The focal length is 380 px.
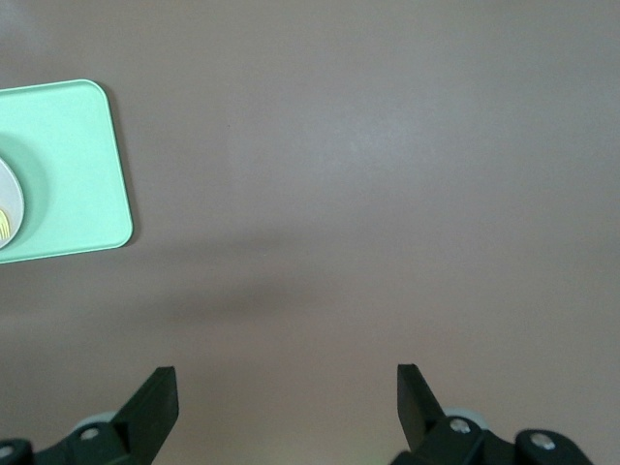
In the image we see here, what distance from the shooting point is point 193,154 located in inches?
23.63

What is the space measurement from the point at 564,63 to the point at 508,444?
67.9cm

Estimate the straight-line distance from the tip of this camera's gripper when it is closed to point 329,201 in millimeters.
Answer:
465

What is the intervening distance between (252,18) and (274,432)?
2.274 feet

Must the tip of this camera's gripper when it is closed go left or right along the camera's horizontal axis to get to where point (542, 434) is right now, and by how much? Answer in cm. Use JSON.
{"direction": "right", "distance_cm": 7.1}

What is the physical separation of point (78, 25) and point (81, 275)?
1.296 ft

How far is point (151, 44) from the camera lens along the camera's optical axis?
1.892 feet

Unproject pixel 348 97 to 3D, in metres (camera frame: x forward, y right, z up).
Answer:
(0.591, 0.057, 0.216)

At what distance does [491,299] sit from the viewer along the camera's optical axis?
638 mm

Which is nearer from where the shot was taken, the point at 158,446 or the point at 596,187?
the point at 158,446

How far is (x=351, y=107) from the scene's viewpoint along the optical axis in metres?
0.593

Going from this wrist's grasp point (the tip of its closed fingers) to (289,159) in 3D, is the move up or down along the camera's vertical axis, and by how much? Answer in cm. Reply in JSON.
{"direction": "up", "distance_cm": 18.0}

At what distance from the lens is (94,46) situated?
1.889 feet

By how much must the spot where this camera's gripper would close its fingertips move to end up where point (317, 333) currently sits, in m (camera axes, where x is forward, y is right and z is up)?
(0.478, 0.019, -0.111)

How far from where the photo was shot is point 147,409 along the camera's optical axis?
12.2 centimetres

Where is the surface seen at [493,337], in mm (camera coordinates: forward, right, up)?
(647, 315, -180)

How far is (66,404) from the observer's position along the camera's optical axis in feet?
2.143

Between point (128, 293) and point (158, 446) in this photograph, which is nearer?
point (158, 446)

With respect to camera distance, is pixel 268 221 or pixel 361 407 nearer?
pixel 268 221

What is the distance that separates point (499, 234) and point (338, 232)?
26.9 centimetres

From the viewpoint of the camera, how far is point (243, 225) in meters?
0.616

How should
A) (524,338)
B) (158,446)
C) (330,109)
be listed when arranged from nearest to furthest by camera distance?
(158,446) < (330,109) < (524,338)

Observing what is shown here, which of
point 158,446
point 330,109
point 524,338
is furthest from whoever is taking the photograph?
point 524,338

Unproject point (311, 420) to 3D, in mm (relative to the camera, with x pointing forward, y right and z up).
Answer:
(663, -2, -332)

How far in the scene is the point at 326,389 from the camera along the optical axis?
2.151 ft

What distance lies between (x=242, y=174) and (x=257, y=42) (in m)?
0.206

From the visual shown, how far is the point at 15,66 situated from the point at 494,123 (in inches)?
29.90
